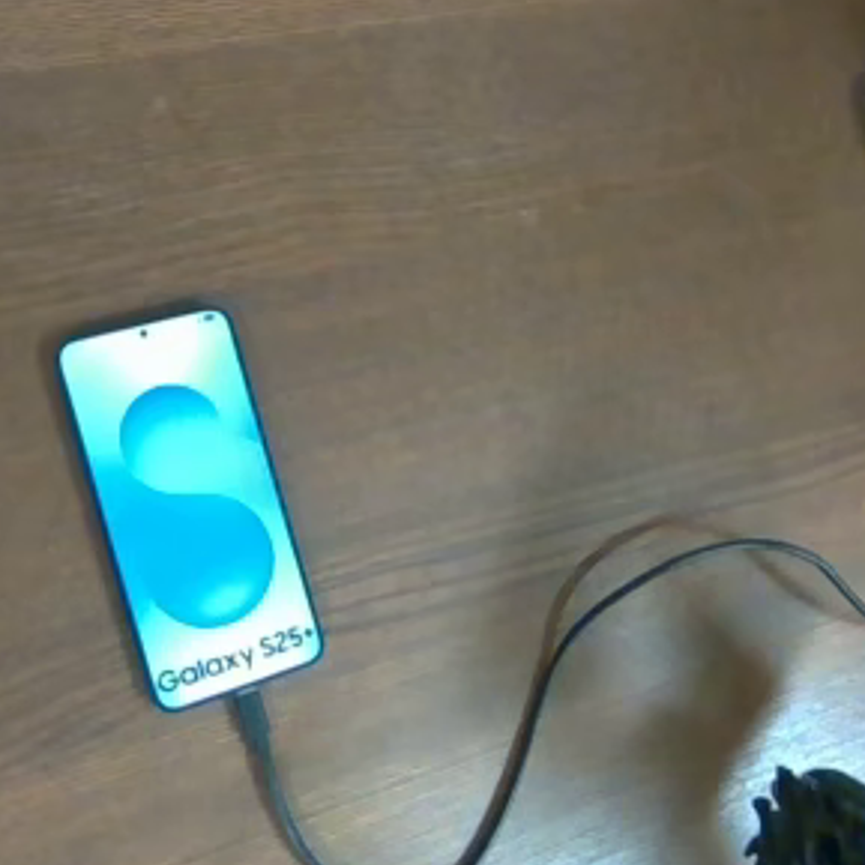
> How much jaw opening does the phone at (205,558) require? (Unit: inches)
2.8
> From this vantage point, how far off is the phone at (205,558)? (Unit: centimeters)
40.5
